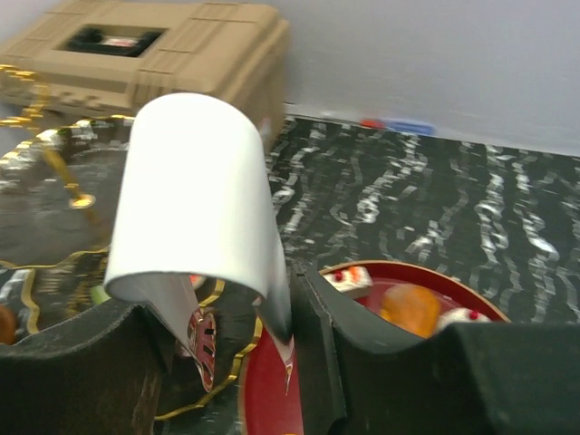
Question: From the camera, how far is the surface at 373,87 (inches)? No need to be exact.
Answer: 26 inches.

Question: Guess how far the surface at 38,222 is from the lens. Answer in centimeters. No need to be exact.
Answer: 29 centimeters.

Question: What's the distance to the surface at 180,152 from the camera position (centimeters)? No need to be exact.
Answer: 10 centimeters.

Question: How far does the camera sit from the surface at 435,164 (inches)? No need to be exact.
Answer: 25 inches.

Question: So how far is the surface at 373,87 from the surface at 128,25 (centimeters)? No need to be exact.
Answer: 40 centimeters.

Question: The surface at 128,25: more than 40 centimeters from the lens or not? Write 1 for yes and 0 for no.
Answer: 1

